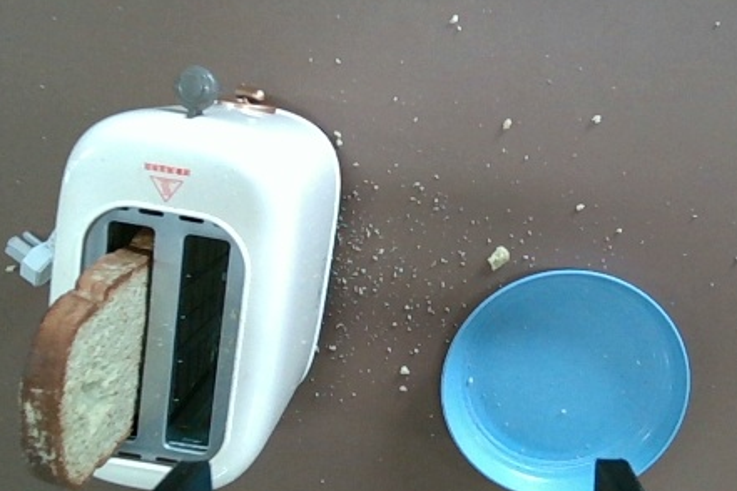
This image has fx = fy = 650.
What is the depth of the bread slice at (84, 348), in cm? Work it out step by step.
Real size ≈ 10.8 cm
Endpoints: (66, 485), (97, 260)
Size in pixels = √((97 − 66)² + (485 − 260)²) = 227 px
Depth = focal length × real size ÷ size in pixels = 650 × 10.8 ÷ 227 = 30.9 cm
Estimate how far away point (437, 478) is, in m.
0.554
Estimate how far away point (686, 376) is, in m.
0.508
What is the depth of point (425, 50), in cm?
48.1
